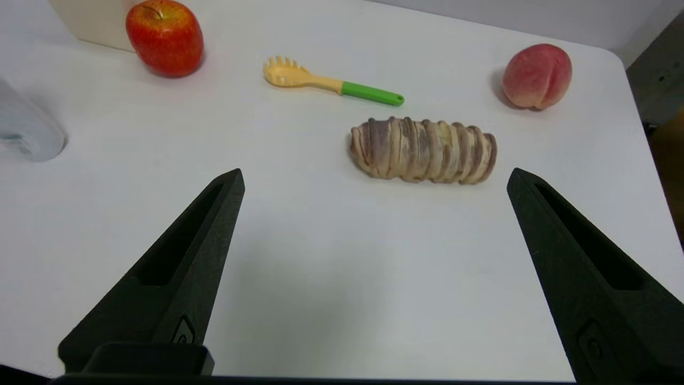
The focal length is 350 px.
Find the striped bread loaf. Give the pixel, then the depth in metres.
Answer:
(423,150), 0.338 metres

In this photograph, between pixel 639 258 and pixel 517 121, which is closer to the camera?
pixel 639 258

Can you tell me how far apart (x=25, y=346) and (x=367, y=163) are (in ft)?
1.035

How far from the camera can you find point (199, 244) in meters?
0.084

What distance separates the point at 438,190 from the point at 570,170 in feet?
0.523

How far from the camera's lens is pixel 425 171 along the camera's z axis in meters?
0.347

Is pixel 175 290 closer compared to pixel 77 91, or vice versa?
pixel 175 290

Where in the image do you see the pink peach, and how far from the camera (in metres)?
(537, 76), 0.383 metres

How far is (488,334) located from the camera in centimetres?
28.9

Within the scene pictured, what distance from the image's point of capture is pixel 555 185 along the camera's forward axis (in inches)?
14.78

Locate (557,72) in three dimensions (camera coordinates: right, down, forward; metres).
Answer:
(0.233, -0.133, 0.377)

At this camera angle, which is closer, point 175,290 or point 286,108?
point 175,290

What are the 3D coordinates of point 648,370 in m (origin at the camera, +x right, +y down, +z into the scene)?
(0.054, 0.031, 0.062)

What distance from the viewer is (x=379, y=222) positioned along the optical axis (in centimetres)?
33.7

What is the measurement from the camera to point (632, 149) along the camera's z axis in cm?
40.8

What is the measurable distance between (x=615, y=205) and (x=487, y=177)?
14.9cm

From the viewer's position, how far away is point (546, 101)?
0.404 m

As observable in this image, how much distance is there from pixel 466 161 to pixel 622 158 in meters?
0.213

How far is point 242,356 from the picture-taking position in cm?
26.9
